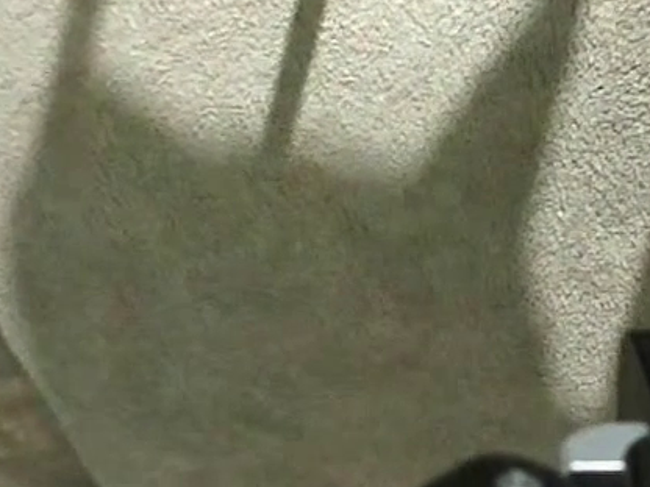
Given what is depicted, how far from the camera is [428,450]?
1650 millimetres

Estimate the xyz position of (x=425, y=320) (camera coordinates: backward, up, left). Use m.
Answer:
(-1.534, -0.104, -0.137)

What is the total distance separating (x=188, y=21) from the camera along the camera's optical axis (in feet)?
4.82

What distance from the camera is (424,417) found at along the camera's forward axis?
161.9 cm

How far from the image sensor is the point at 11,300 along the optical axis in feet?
6.13

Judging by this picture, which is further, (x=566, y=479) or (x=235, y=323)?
(x=235, y=323)

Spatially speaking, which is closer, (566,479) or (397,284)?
(566,479)

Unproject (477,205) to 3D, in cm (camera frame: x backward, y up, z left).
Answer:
(-141.4, 4.8, -19.0)

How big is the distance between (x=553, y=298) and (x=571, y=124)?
24.3cm

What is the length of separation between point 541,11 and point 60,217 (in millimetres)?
803

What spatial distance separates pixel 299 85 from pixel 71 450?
87.7 cm

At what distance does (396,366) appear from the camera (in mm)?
1595

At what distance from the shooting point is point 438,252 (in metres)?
1.47

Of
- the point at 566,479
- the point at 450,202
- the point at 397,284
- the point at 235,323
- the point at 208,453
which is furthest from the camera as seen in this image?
the point at 208,453

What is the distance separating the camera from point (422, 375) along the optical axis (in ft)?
5.20

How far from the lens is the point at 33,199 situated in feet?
5.69

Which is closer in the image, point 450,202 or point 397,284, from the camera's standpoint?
point 450,202

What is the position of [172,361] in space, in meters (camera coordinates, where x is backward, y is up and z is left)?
(-1.776, -0.180, 0.225)

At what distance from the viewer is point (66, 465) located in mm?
2031

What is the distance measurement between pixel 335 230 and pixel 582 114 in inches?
15.08

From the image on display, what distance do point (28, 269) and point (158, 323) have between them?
0.731 ft

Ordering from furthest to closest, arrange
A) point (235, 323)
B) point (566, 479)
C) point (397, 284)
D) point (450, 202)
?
point (235, 323) → point (397, 284) → point (450, 202) → point (566, 479)

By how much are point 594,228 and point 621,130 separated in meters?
0.14
